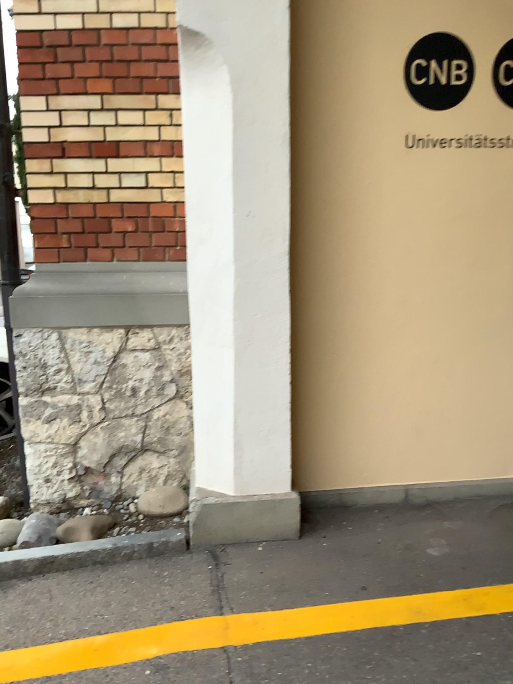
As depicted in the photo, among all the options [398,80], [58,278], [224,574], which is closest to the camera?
[224,574]

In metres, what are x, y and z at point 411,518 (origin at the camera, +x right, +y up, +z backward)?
(0.75, -0.89, -2.74)

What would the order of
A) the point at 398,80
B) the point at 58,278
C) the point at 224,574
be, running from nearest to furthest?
the point at 224,574
the point at 398,80
the point at 58,278

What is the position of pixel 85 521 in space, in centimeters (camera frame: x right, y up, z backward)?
(-82, -90, -272)

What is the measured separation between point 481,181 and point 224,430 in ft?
5.40

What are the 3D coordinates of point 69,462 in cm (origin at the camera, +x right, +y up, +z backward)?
(-95, -65, -289)

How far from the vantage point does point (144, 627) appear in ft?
6.67

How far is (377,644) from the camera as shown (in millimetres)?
1928

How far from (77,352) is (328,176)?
1471 millimetres

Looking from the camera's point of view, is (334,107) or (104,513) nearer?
(334,107)

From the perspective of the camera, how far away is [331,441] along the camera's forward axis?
2822 mm

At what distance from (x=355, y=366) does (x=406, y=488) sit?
2.32 feet

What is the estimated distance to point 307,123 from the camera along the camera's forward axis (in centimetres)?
252

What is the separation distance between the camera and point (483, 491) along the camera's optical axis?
2.90 metres

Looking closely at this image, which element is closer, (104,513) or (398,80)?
(398,80)

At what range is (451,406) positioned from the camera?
285 centimetres

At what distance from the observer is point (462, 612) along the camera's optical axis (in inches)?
81.3

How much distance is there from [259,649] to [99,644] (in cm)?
56

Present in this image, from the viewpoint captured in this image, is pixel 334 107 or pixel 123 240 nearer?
pixel 334 107

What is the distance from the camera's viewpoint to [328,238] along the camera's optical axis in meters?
2.63

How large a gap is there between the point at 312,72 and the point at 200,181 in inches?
27.8

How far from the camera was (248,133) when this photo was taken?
2260 mm

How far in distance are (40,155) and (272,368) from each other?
1.51 m
